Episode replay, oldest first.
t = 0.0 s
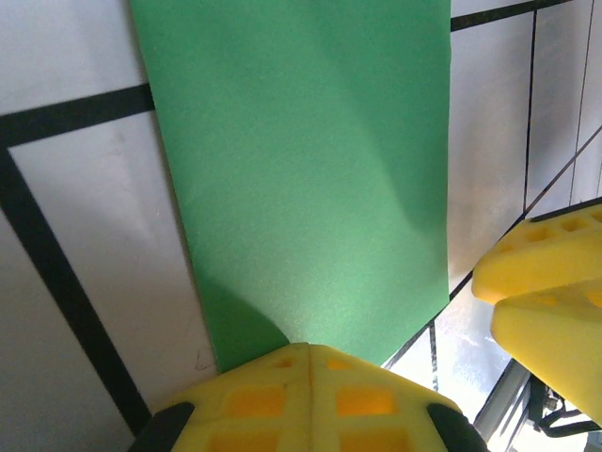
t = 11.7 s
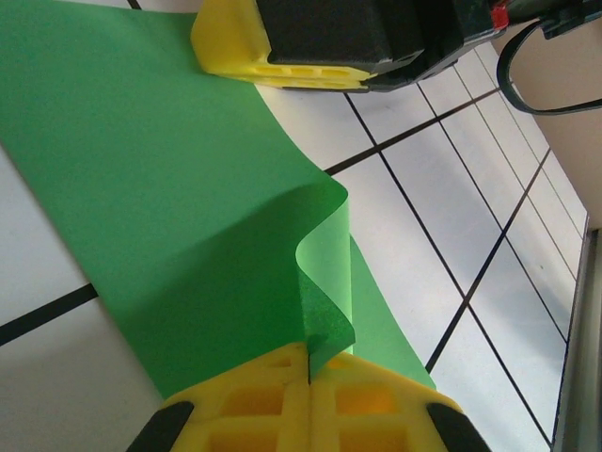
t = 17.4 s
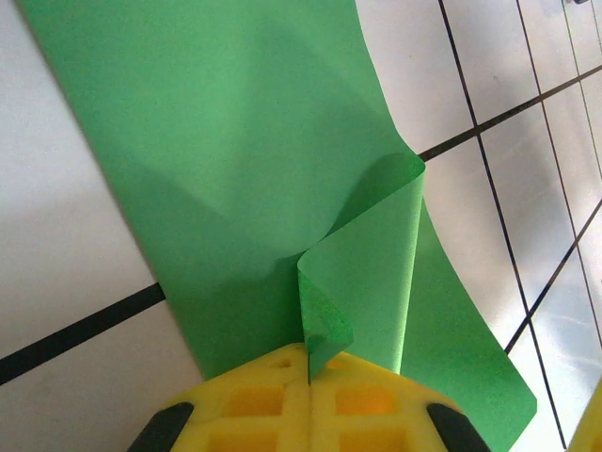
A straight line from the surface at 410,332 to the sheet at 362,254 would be 4 cm long.
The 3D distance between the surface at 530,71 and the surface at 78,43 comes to 25 cm.
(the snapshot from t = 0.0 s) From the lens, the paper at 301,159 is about 8 cm away.
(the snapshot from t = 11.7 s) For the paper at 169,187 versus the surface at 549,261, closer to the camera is the paper at 169,187.
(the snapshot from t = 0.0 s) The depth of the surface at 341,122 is 9 cm.
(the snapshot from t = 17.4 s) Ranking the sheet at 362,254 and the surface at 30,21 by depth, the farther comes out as the sheet at 362,254.
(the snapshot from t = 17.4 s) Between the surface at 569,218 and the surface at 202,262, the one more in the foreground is the surface at 202,262.
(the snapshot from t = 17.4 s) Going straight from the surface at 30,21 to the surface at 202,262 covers 6 cm.
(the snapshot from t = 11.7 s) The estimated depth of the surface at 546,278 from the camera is 31 cm.
